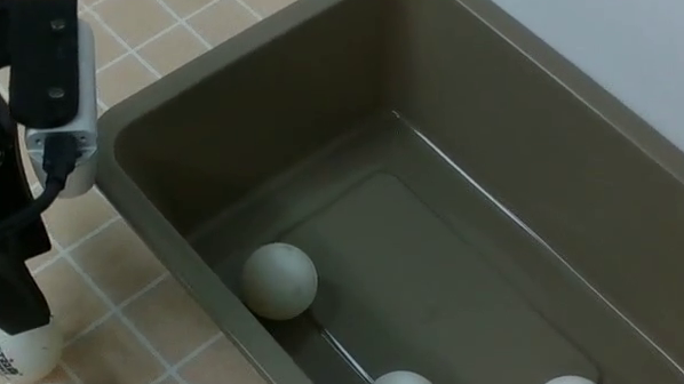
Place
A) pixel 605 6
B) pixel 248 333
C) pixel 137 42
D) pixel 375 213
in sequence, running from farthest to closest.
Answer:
pixel 137 42
pixel 375 213
pixel 605 6
pixel 248 333

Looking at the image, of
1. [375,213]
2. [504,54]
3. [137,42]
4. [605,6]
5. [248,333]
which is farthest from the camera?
[137,42]

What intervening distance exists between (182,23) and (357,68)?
13.7cm

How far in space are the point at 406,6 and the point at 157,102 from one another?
156 mm

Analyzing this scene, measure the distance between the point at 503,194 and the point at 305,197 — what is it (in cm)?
11.1

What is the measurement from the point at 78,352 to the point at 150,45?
8.60 inches

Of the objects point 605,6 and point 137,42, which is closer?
point 605,6

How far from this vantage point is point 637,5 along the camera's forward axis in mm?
491

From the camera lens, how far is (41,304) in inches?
17.97

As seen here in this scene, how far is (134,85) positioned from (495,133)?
0.221 m

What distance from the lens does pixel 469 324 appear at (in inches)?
21.54

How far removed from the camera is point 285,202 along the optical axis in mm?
587

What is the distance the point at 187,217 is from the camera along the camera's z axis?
0.565 m

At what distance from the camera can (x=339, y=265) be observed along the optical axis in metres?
0.564

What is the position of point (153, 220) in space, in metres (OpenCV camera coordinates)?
(-0.085, 0.013, 0.468)

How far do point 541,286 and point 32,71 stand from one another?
0.298 m

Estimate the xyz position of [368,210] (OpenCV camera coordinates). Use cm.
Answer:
(1.5, 1.1, 58.7)

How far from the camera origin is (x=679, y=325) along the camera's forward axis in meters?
0.531

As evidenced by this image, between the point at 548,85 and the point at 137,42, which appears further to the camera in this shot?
the point at 137,42

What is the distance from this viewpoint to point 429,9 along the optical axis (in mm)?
577

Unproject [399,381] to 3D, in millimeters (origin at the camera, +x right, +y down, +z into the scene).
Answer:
(27, 89, 486)

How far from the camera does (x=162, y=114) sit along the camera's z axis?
51.6cm

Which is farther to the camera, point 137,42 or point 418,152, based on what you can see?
point 137,42
